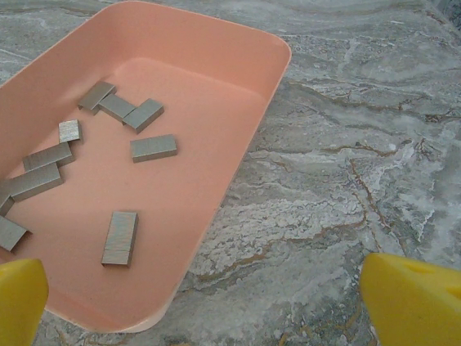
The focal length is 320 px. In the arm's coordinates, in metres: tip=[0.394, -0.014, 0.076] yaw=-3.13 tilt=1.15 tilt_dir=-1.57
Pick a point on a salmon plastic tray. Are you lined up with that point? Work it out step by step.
Salmon plastic tray: pixel (214, 70)
Spot straight below the gripper: (203, 321)
Gap right in the picture ~ 0.011 m
Gap up in the picture ~ 0.162 m
Picture right, in the arm's axes = (cos(yaw), sin(yaw)) = (cos(-3.13), sin(-3.13)) = (-1.000, -0.012)
Picture up, in the arm's axes = (-sin(yaw), cos(yaw)) = (0.012, -1.000)
Move = gap right * picture right + gap up * picture up = 0.011 * (-1.000, -0.012) + 0.162 * (0.012, -1.000) = (-0.009, -0.162) m
Goal = tip + move = (0.394, -0.014) + (-0.009, -0.162) = (0.385, -0.176) m
Length of the move = sqrt((-0.009)**2 + (-0.162)**2) = 0.162 m
Lined up (within 0.02 m)? 0.162 >= 0.02, so no
